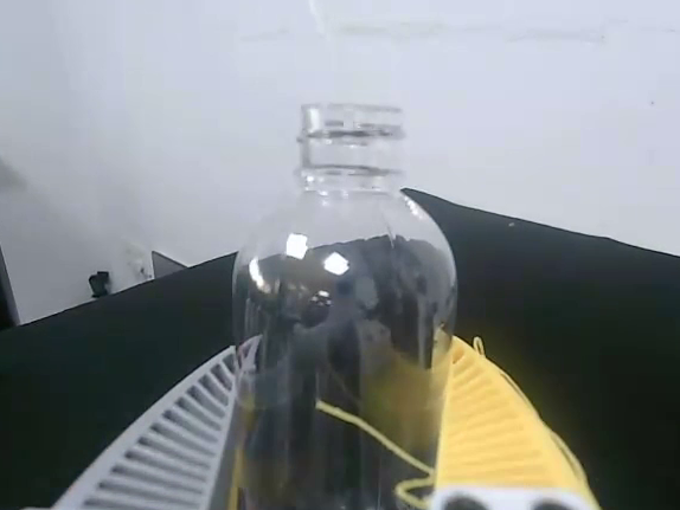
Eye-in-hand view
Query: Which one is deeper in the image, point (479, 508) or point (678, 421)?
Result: Point (678, 421) is farther.
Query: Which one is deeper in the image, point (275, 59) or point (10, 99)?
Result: Point (10, 99) is farther.
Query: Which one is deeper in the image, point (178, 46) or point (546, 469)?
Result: Point (178, 46) is farther.
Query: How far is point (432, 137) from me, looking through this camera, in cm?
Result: It's about 73.5 cm away.
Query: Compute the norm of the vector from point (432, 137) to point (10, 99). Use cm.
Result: Roughly 115.4 cm.
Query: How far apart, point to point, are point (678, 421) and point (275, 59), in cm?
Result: Looks like 78.1 cm.
